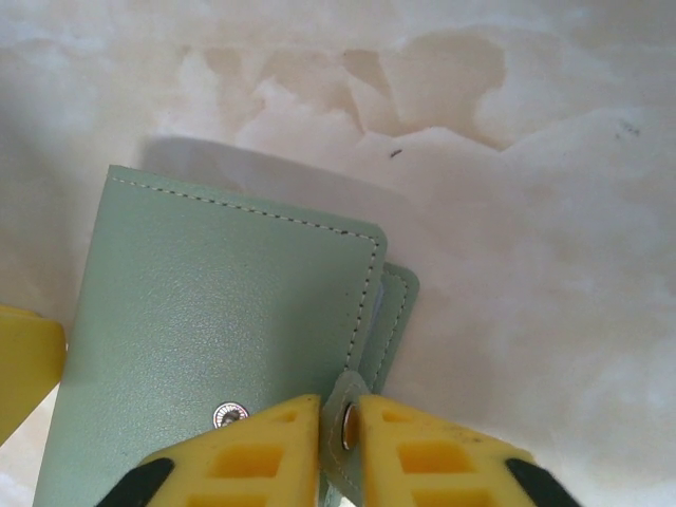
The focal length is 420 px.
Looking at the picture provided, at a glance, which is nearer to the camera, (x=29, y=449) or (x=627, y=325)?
(x=627, y=325)

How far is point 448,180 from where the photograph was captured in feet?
0.342

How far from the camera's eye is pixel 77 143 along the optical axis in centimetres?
11.4

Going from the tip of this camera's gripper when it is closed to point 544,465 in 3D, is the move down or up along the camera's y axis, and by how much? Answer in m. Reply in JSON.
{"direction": "down", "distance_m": 0.019}

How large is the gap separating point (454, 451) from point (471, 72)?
0.086 metres

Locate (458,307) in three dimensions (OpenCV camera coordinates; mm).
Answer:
(31, 13, 107)

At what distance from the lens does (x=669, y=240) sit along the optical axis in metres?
0.100

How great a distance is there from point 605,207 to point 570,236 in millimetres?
11

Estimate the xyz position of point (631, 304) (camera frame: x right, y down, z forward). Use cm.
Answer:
(7.3, 1.2, 10.2)

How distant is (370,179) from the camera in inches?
4.19

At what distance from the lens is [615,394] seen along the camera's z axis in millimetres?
104

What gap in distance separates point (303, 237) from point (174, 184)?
0.108 ft

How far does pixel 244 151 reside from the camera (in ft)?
0.359

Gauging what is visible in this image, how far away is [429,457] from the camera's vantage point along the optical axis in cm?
7.1

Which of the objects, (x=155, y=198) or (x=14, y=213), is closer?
(x=155, y=198)

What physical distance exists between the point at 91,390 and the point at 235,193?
2.40 inches

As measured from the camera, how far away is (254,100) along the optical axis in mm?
108

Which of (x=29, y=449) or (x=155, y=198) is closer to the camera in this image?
(x=155, y=198)

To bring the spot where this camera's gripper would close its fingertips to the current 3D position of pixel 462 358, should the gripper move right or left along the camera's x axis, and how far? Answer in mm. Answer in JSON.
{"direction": "right", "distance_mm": 32}

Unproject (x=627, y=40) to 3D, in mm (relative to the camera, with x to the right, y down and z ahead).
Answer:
(68, -51, 97)

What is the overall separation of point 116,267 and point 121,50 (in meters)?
0.060

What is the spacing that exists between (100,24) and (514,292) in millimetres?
130

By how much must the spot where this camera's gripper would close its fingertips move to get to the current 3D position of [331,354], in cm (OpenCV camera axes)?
(-0.2, -1.3, 0.1)

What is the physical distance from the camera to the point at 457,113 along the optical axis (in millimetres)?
103

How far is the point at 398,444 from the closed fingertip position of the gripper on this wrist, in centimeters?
2.7
